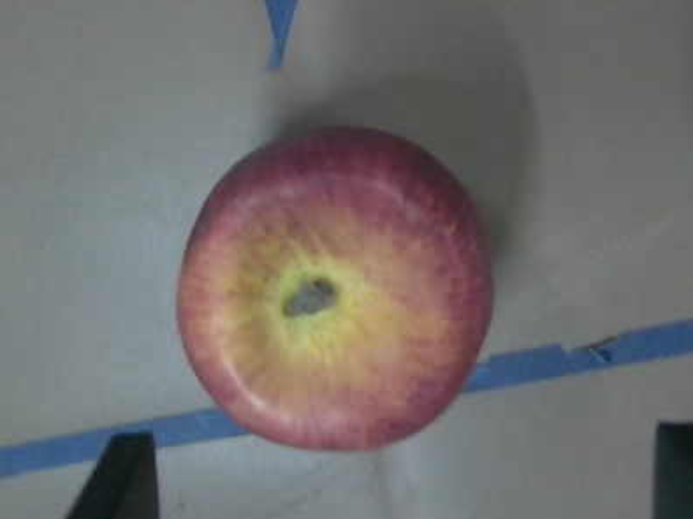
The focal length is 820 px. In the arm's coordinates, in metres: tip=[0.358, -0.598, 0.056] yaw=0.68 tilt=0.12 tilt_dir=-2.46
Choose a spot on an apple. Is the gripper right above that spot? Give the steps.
Apple: pixel (333, 299)
Going straight down, the gripper lands at: (401, 425)
Gap right in the picture: about -0.013 m
Gap up in the picture: about 0.027 m
Picture right, in the arm's axes = (cos(yaw), sin(yaw)) = (cos(0.68), sin(0.68)) = (0.778, 0.629)
Picture up, in the arm's axes = (-sin(yaw), cos(yaw)) = (-0.629, 0.778)
Move = gap right * picture right + gap up * picture up = -0.013 * (0.778, 0.629) + 0.027 * (-0.629, 0.778) = (-0.027, 0.013) m
Goal = tip + move = (0.358, -0.598) + (-0.027, 0.013) = (0.331, -0.585) m
Distance to move = sqrt((-0.027)^2 + 0.013^2) = 0.030 m
Lined up (within 0.02 m)? 0.030 >= 0.02, so no
